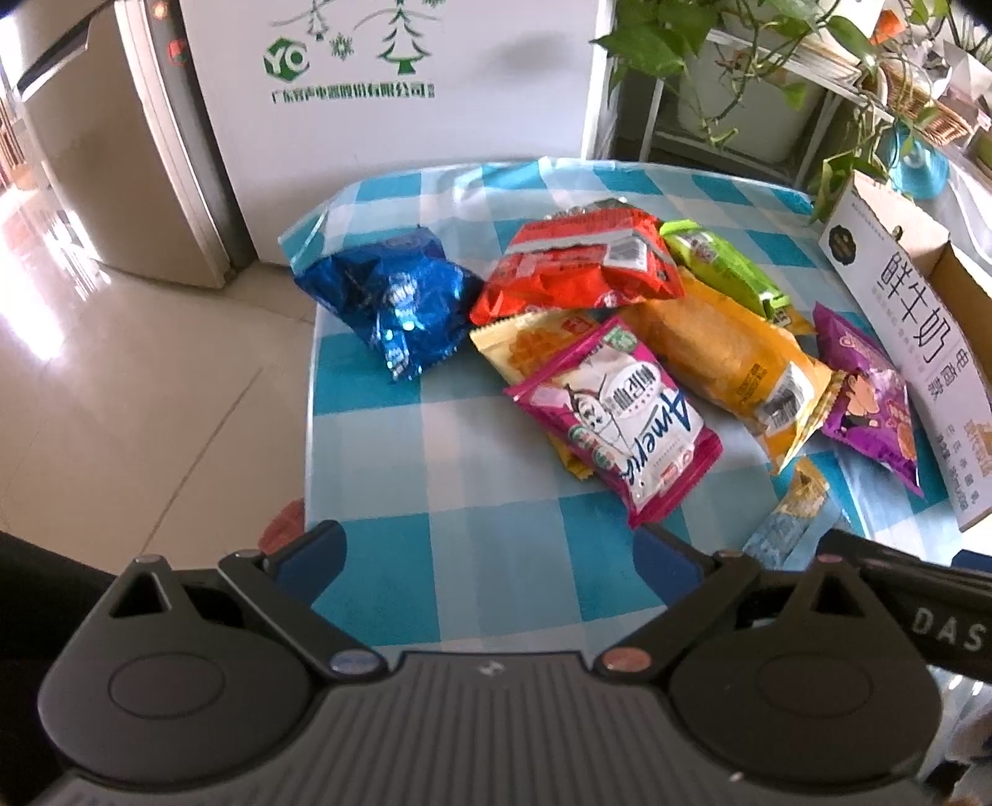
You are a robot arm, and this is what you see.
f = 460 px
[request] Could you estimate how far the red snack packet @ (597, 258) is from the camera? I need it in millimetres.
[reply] 197 millimetres.
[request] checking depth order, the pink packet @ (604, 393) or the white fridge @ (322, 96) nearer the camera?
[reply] The pink packet.
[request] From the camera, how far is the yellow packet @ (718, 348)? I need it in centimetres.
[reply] 19.2 centimetres.
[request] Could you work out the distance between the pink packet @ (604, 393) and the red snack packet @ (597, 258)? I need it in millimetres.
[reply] 62 millimetres.
